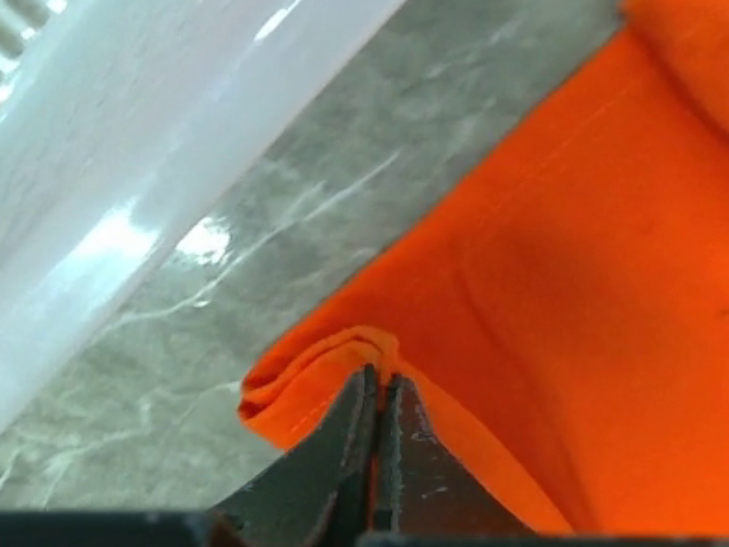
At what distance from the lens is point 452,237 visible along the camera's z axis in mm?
203

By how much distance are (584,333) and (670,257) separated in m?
0.033

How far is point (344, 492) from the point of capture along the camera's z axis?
8.7 centimetres

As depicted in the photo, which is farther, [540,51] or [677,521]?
[677,521]

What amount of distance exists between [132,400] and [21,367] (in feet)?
0.431

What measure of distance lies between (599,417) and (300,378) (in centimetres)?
9.8

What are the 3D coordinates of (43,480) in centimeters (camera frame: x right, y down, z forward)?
(-9.9, 6.4, 22.9)

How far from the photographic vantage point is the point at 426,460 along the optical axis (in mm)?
96

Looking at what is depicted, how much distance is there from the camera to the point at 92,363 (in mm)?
215

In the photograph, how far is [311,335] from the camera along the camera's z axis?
0.688ft

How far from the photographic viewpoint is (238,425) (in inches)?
8.84

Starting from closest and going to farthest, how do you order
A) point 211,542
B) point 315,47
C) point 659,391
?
point 211,542 < point 315,47 < point 659,391

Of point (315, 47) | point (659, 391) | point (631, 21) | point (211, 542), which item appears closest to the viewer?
point (211, 542)

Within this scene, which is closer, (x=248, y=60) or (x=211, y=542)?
(x=211, y=542)

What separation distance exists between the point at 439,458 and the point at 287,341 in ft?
0.389

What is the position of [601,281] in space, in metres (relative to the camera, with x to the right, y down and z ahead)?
(0.069, 0.002, 0.208)

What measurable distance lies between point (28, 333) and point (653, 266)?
0.558ft

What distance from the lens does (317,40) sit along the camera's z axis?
7.6cm

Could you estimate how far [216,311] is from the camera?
21.1 centimetres

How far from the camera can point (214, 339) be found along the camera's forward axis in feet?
0.703

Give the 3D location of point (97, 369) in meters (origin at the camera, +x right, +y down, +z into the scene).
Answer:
(-0.077, 0.028, 0.216)

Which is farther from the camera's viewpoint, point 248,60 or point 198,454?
point 198,454
